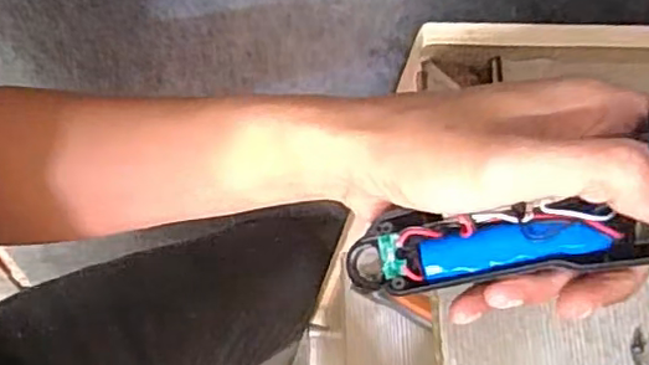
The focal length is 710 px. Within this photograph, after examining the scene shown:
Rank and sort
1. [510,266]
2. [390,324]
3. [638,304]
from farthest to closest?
[390,324] > [638,304] > [510,266]

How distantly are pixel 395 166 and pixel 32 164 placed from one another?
198 mm

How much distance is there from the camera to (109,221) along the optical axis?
370mm

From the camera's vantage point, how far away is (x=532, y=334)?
0.319m

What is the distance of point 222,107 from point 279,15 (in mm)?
209

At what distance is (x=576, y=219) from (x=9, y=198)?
0.907 feet

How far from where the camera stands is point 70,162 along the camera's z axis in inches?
14.03

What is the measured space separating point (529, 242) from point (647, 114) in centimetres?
6.1

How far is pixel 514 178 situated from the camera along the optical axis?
0.260 m

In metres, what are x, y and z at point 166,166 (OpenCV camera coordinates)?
(-0.077, -0.007, 0.338)

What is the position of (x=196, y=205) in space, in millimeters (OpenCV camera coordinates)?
(-64, 11, 345)

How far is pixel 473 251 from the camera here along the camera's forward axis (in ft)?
0.969

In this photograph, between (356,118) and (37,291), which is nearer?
(356,118)

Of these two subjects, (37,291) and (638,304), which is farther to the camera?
(37,291)

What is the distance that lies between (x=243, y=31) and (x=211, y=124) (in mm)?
216

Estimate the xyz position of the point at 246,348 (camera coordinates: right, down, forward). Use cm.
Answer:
(-8.0, 16.7, 70.0)

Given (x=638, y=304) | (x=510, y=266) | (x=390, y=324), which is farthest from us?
(x=390, y=324)

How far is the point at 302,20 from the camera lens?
0.516 meters

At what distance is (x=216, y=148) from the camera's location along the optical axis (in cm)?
32.5

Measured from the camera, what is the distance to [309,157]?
304 millimetres

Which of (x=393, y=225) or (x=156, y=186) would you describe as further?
(x=156, y=186)

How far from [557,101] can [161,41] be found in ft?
1.075

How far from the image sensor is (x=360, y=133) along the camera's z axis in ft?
0.954
